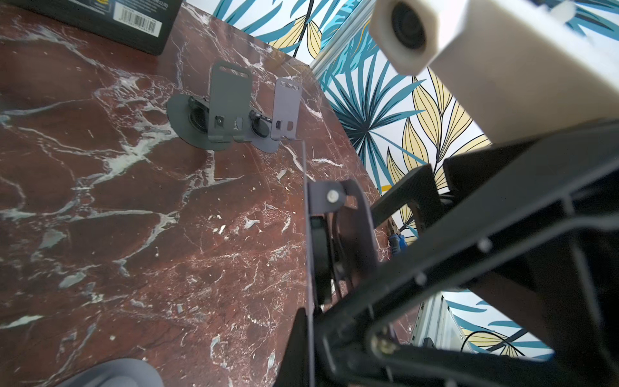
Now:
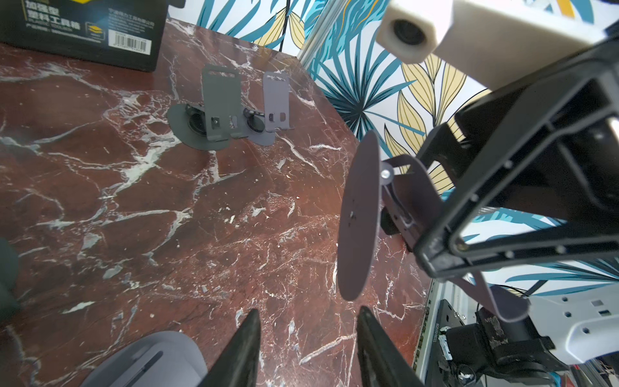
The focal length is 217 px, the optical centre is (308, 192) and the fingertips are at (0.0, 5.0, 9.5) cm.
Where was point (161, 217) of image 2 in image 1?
[142, 219]
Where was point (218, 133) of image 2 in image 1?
[220, 134]
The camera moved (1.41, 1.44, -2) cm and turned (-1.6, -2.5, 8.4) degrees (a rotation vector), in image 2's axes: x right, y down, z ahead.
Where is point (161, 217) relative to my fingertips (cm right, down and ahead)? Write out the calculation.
In image 1: (142, 219)
Lens distortion: small
Corrected for the turn = (142, 219) rotated by (1.6, 2.5, -8.4) degrees = (162, 235)
Parallax in y = 235 - 217 = 18 px
Pixels from centre = 235 - 192 = 43 px
Depth = (focal length · move down - pixels from centre · move ahead) / parallax = (217 · 1.44 - 43 · (-2)) / 18 = (312.48 - (-86)) / 18 = 398.48 / 18 = 22.1 cm
Right of the camera = (x - centre x) · depth / focal length = (161 - 308) · 22.1 / 217 = -15.0 cm
Down from the camera = (y - centre y) · depth / focal length = (217 - 192) · 22.1 / 217 = 2.5 cm
Offset = (right, down, depth) - fingertips = (-15.0, 2.5, 22.1) - (0.0, 5.0, 9.5) = (-15.0, -2.5, 12.6) cm
If I closed now, would that point be between the fingertips? no
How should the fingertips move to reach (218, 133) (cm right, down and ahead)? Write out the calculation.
In image 1: (220, 134)
Lens distortion: small
Corrected for the turn = (220, 134) rotated by (1.6, 2.5, -8.4) degrees = (222, 141)
Parallax in y = 141 - 133 = 8 px, too small to triangulate
Depth ≈ 28.8 cm
Right of the camera ≈ -11.9 cm
Down from the camera ≈ -7.3 cm
Offset = (right, down, depth) - fingertips = (-11.9, -7.3, 28.8) - (0.0, 5.0, 9.5) = (-11.9, -12.3, 19.3) cm
If I closed now, would that point be between the fingertips? no
